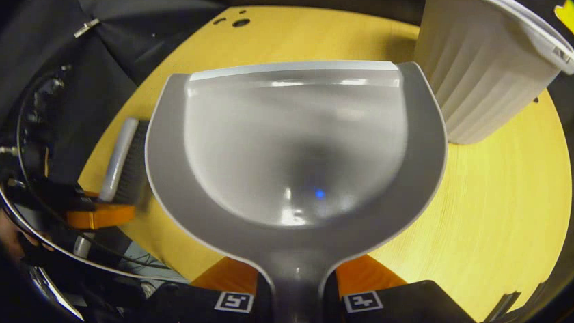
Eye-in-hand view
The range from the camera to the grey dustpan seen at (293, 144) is 148 mm.
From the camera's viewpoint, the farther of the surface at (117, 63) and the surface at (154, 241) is the surface at (117, 63).
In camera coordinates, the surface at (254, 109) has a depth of 153 mm.
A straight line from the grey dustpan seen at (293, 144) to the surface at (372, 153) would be 54 mm long.
